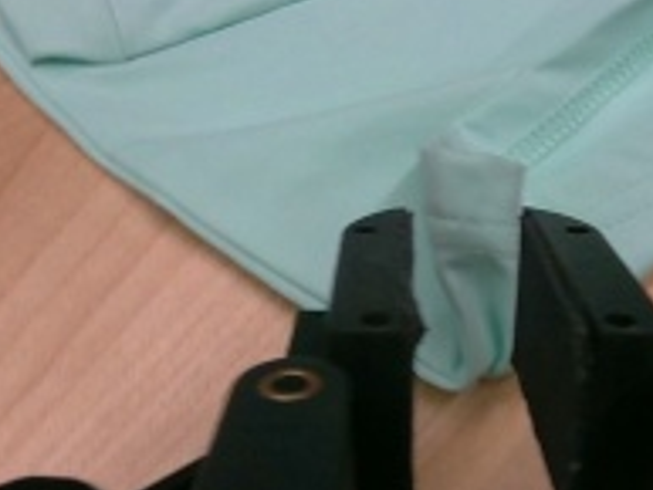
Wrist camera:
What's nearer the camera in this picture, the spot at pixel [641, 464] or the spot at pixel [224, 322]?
The closer one is the spot at pixel [641, 464].
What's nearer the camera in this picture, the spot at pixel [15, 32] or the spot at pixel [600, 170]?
The closer one is the spot at pixel [600, 170].
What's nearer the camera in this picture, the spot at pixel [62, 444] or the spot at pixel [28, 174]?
The closer one is the spot at pixel [62, 444].
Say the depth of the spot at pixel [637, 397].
About 0.074 m from the camera.
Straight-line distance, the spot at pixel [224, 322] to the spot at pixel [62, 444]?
approx 0.039 m
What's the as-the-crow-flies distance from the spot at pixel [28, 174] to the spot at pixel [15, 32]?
Estimated: 0.048 m.
